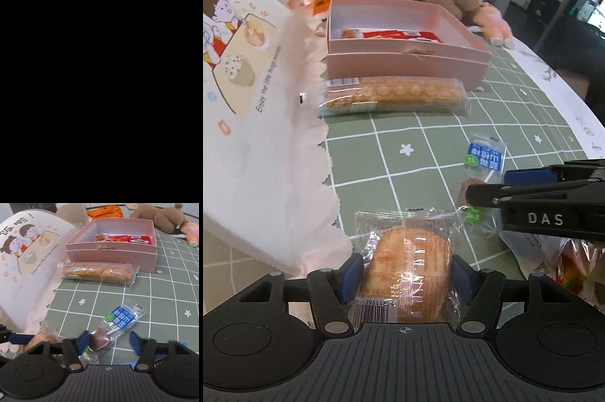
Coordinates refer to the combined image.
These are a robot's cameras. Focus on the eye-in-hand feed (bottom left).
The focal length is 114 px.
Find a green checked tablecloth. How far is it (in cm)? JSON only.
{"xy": [176, 294], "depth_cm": 19.5}
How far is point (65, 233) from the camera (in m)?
0.29
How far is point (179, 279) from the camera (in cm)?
21.3
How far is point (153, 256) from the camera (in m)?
0.19
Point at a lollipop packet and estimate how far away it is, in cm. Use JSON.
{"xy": [118, 325], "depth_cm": 17.0}
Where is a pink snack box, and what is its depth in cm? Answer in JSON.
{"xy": [112, 253], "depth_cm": 21.2}
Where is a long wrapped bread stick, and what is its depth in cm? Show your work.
Location: (96, 272)
Endpoints: (98, 282), (101, 262)
Size in pixels = sqrt((101 - 98)^2 + (282 - 262)^2) = 20 px
Physical size ≈ 4.0 cm
Distance = focal length * physical size / size in pixels = 114 * 4.0 / 20 = 22.8 cm
